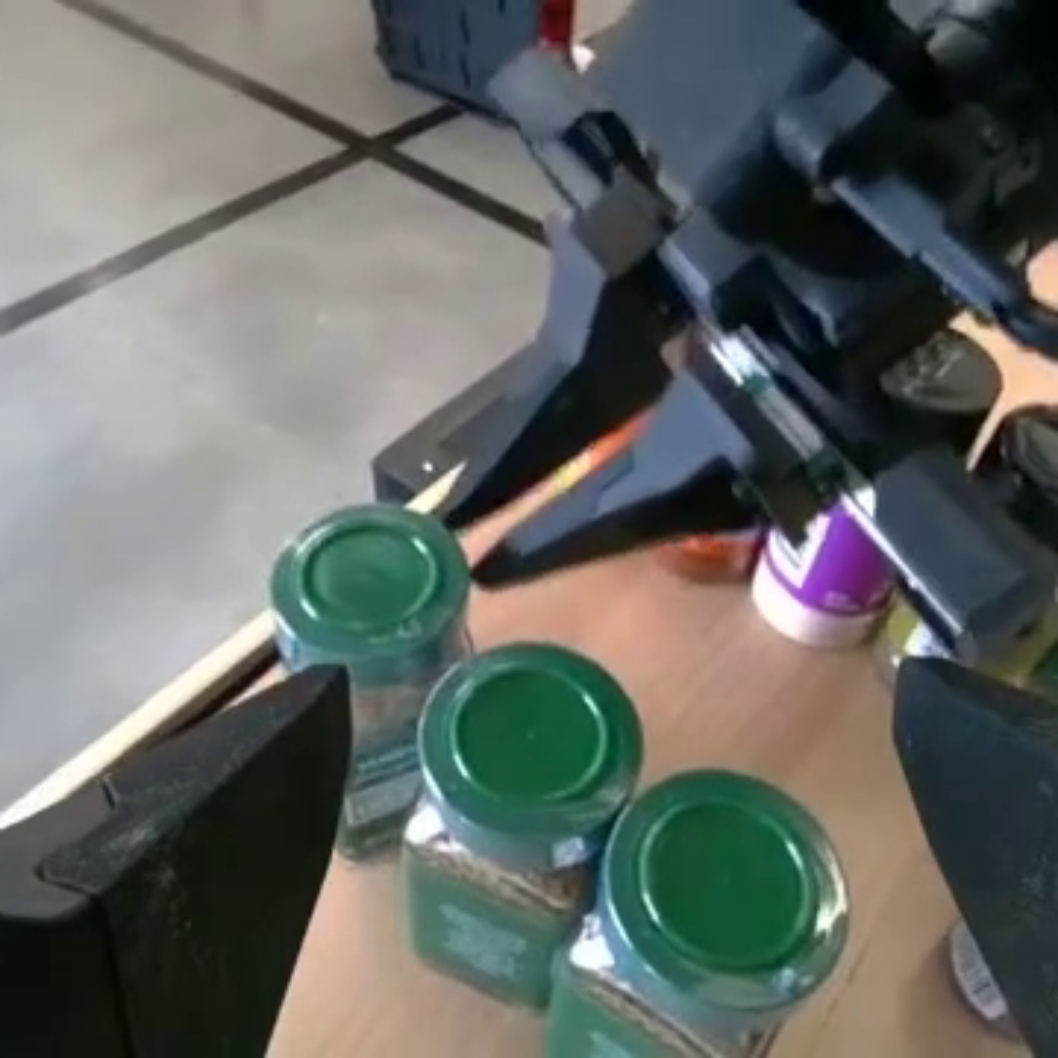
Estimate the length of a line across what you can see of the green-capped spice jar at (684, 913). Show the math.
Real size ≈ 4.5 cm
Endpoints: (595, 913), (847, 913)
Apparent size = 847 − 595 = 252 px
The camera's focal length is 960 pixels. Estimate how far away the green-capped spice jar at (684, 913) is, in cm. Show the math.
Distance = focal length × real size ÷ apparent size = 960 × 4.5 ÷ 252 = 17.1 cm
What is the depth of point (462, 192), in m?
2.20
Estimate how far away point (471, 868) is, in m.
0.20
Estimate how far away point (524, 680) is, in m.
0.20
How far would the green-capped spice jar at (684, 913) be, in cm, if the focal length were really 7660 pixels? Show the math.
Distance = focal length × real size ÷ apparent size = 7660 × 4.5 ÷ 252 = 136.8 cm
